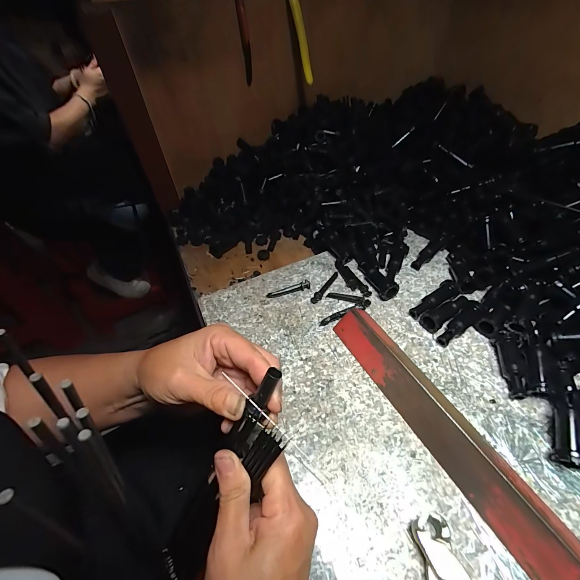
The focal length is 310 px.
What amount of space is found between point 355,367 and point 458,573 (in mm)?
170

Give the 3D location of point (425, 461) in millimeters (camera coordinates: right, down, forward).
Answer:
(119, 150, 269)

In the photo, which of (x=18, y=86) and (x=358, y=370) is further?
(x=18, y=86)

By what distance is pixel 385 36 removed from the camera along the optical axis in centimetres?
56.5

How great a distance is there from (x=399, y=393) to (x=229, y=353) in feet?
0.577

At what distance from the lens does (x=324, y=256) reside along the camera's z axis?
1.488 ft

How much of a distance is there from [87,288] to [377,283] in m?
1.304

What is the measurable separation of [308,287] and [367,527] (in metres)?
0.258

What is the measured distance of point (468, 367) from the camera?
32.6 cm

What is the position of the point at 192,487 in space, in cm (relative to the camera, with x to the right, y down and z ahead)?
(-11.9, 24.0, 37.3)

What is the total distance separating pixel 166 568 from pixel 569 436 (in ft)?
1.223

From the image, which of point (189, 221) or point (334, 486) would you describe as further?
point (189, 221)

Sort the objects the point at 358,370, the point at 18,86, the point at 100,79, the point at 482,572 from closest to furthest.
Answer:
the point at 482,572, the point at 358,370, the point at 18,86, the point at 100,79

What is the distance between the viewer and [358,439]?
11.18 inches

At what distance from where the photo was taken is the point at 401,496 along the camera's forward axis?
254mm

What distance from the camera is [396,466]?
26.8 cm

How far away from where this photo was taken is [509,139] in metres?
0.474

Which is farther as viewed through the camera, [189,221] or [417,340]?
[189,221]

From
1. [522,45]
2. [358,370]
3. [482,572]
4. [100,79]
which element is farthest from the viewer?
[100,79]

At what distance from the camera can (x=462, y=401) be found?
0.303 m

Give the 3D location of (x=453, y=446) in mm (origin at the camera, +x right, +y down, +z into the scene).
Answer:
(139, 134, 261)

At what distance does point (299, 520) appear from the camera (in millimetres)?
189

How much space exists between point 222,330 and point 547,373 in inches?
12.10
